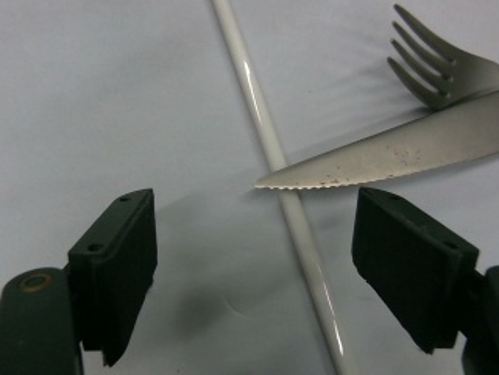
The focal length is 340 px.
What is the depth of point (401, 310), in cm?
7.8
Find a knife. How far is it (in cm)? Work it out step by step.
Location: (498, 121)
Edge pixels: (406, 124), (422, 171)
Span in the image = √((422 − 406)² + (171 − 124)²) = 50 px
Real span ≈ 1.7 cm
Distance from the camera = focal length × real span / span in the image = 340 × 1.7 / 50 = 11.6 cm
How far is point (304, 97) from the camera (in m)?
0.119
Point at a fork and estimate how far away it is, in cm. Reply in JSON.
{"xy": [463, 75], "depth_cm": 11.8}
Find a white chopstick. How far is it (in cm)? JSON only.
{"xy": [290, 200], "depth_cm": 11.9}
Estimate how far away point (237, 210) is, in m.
0.118
